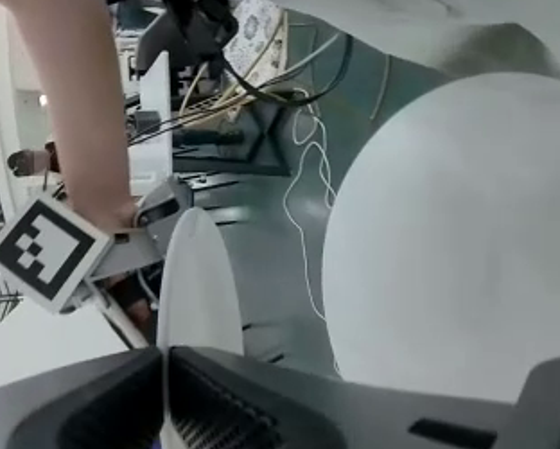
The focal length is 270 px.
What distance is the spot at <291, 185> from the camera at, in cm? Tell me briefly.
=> Seen from the camera, the spot at <291, 185> lies at a depth of 169.7 centimeters.
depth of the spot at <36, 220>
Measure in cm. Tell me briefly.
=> The spot at <36, 220> sits 12.8 centimeters from the camera.
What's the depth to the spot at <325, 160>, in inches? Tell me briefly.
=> From where the picture was taken, the spot at <325, 160> is about 56.5 inches away.
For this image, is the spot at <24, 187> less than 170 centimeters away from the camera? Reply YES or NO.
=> NO.
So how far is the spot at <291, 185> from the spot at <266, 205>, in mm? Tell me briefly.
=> Going straight from the spot at <291, 185> to the spot at <266, 205> covers 284 millimeters.
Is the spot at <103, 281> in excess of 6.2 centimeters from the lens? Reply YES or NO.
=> YES.
